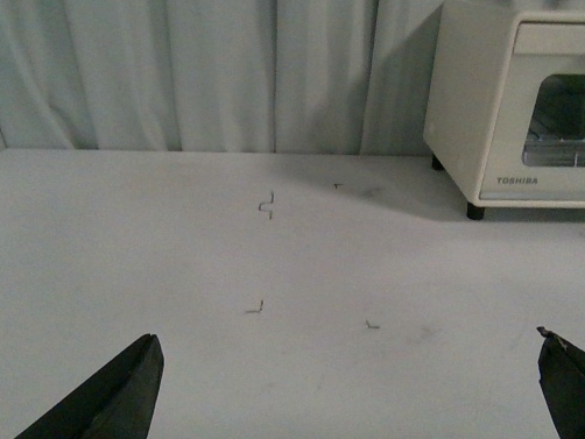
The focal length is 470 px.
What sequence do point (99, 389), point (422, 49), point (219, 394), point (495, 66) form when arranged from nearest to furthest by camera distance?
point (99, 389) < point (219, 394) < point (495, 66) < point (422, 49)

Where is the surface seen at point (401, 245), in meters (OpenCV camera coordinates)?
(0.115, 0.027, 0.488)

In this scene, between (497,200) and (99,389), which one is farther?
(497,200)

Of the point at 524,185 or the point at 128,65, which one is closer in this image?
the point at 524,185

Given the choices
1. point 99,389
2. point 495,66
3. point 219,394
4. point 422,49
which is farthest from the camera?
point 422,49

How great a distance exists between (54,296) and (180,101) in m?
0.337

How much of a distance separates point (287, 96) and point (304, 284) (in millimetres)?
318

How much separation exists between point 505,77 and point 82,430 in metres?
0.452

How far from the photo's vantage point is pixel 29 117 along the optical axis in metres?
0.662

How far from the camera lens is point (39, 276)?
17.02 inches

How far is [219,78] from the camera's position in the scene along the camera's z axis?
0.634 metres

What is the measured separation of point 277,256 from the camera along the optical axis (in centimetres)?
47.0

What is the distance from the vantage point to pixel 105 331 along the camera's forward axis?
0.370 meters

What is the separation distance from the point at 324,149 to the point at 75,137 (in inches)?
14.38

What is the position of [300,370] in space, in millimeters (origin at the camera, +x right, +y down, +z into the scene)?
(6, 110, 332)

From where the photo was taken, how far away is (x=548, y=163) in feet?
1.556

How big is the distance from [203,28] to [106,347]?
0.420m

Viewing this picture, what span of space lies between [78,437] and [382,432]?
256 mm

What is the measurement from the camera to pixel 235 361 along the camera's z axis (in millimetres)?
340

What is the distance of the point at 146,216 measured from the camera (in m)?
0.544

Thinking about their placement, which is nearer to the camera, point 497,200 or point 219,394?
point 219,394

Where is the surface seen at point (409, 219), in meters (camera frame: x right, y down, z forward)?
(0.136, 0.000, 0.540)

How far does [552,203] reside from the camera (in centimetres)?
48.2
